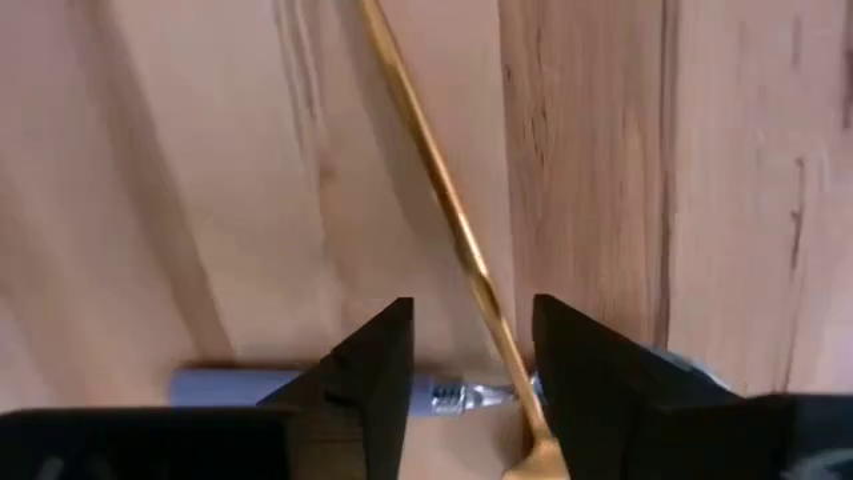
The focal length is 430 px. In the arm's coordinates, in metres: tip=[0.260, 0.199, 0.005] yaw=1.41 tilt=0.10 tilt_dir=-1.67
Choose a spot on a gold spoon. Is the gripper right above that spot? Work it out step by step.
Gold spoon: pixel (447, 212)
Going straight down, the gripper lands at: (476, 291)
Offset right in the image ≈ -0.008 m
Offset up in the image ≈ 0.023 m
Image right, in the arm's axes = (cos(yaw), sin(yaw)) = (cos(1.41), sin(1.41)) = (0.160, 0.987)
Image up, in the arm's axes = (-sin(yaw), cos(yaw)) = (-0.987, 0.160)
Move = offset right · image right + offset up · image up = -0.008 · (0.160, 0.987) + 0.023 · (-0.987, 0.160) = (-0.024, -0.004) m
Goal = tip + move = (0.260, 0.199) + (-0.024, -0.004) = (0.236, 0.195) m
Length of the move = √((-0.024)² + (-0.004)²) = 0.024 m
Lined up (within 0.02 m)? 0.024 ≥ 0.02, so no
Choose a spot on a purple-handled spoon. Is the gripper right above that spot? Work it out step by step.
Purple-handled spoon: pixel (240, 391)
Going straight down, the gripper lands at: (476, 291)
Offset right in the image ≈ -0.070 m
Offset up in the image ≈ -0.034 m
Image right, in the arm's axes = (cos(yaw), sin(yaw)) = (cos(1.41), sin(1.41)) = (0.160, 0.987)
Image up, in the arm's axes = (-sin(yaw), cos(yaw)) = (-0.987, 0.160)
Move = offset right · image right + offset up · image up = -0.070 · (0.160, 0.987) + (-0.034) · (-0.987, 0.160) = (0.022, -0.075) m
Goal = tip + move = (0.260, 0.199) + (0.022, -0.075) = (0.282, 0.124) m
Length of the move = √(0.022² + (-0.075)²) = 0.078 m
Lined up (within 0.02 m)? 0.078 ≥ 0.02, so no
